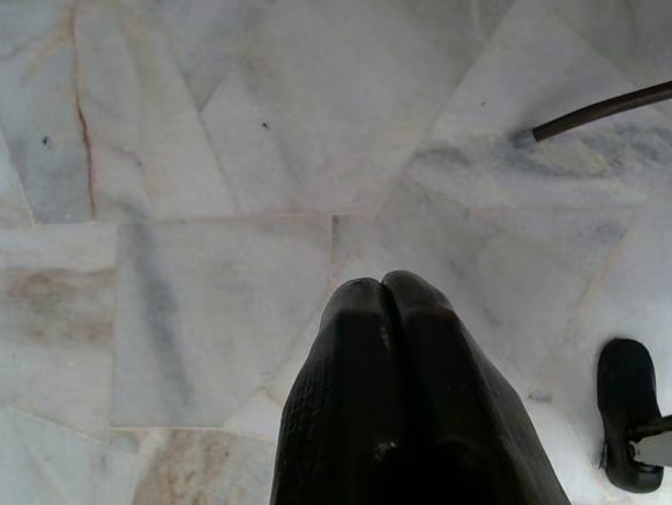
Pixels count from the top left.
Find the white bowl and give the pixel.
can't see any white bowl
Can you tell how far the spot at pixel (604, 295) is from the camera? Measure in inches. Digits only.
25.9
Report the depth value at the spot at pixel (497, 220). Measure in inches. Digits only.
27.3
